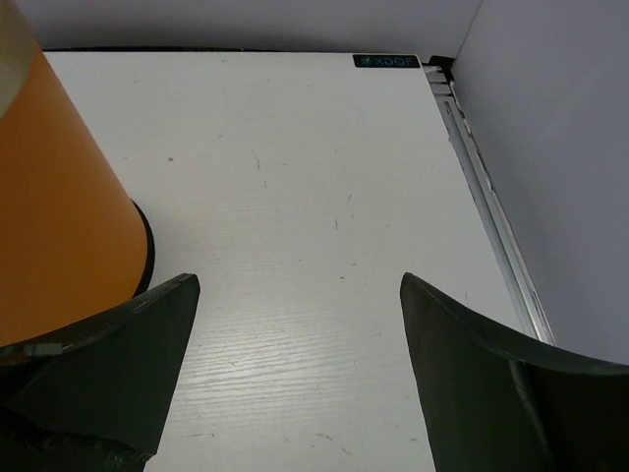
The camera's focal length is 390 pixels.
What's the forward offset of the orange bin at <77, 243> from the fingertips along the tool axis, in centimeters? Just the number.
9.8
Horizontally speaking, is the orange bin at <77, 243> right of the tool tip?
No
